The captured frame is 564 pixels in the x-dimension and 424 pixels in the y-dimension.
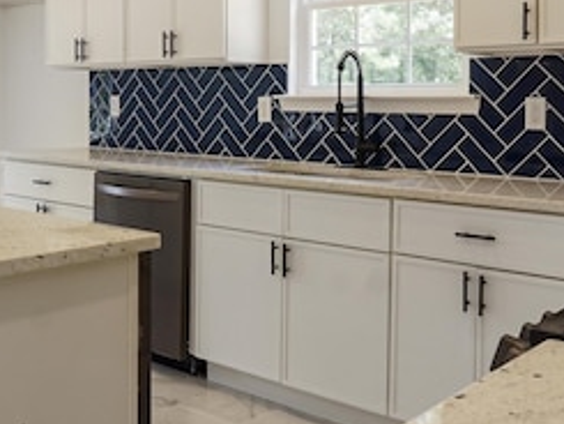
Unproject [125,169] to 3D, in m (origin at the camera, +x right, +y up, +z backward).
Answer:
(-0.70, 0.19, -3.65)

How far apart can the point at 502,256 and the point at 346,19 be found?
153 cm

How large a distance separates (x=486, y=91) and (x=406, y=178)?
0.49 meters

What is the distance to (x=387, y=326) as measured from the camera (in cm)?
296

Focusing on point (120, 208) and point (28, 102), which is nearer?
point (120, 208)

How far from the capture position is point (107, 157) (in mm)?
4137

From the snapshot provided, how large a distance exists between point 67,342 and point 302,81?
245cm

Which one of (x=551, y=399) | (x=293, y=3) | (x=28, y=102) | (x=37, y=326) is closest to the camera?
(x=551, y=399)

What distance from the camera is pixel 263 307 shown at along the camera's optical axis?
3306 millimetres

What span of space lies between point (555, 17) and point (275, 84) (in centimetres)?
146

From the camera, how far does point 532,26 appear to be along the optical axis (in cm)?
283

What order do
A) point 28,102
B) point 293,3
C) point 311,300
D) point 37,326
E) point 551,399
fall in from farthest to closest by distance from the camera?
point 28,102, point 293,3, point 311,300, point 37,326, point 551,399

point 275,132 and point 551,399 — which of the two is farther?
point 275,132

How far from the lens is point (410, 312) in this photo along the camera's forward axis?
9.48ft

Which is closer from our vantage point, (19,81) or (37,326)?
(37,326)

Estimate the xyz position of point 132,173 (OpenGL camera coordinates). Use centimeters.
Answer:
(-67, 17, -363)

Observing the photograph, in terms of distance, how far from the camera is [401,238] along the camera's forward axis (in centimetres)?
287

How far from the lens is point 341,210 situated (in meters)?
3.01

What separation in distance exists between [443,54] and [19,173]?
222cm

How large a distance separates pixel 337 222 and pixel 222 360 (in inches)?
33.4

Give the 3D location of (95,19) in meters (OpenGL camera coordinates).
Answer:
(-1.00, 1.03, -4.28)

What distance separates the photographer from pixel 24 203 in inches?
165

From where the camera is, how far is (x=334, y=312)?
3089 millimetres
